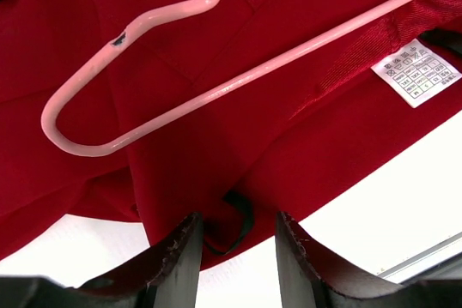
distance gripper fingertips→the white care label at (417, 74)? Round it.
roughly 11cm
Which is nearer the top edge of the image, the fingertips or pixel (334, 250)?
The fingertips
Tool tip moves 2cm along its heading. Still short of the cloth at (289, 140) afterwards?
Yes
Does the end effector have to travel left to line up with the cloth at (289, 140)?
No
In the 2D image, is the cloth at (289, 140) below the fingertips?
No
